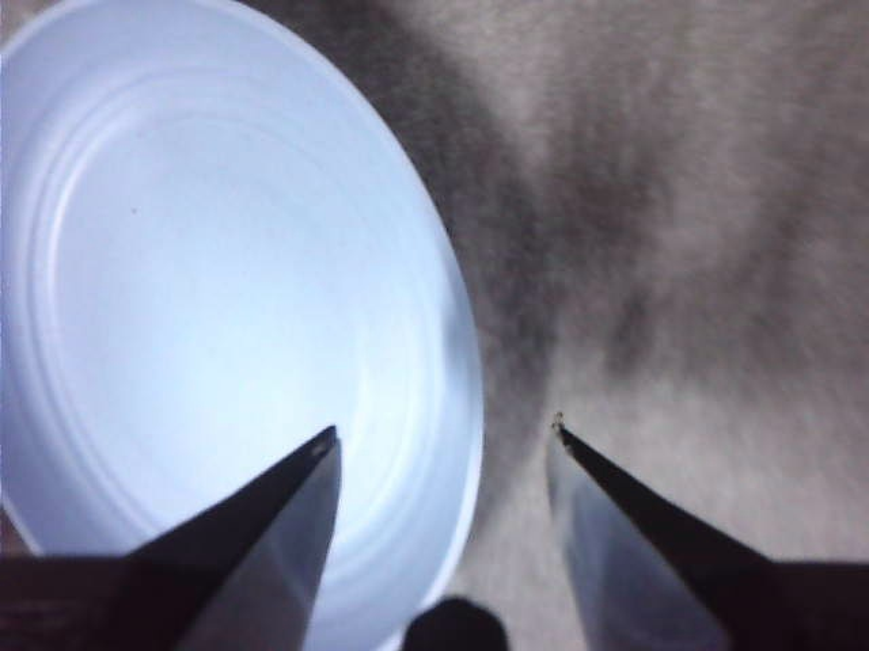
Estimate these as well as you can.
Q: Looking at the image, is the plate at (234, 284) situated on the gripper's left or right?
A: Left
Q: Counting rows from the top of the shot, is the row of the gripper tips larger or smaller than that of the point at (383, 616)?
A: Smaller
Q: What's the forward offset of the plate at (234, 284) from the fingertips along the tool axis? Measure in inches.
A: 2.5 inches
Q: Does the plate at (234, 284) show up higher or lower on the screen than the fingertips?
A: Higher
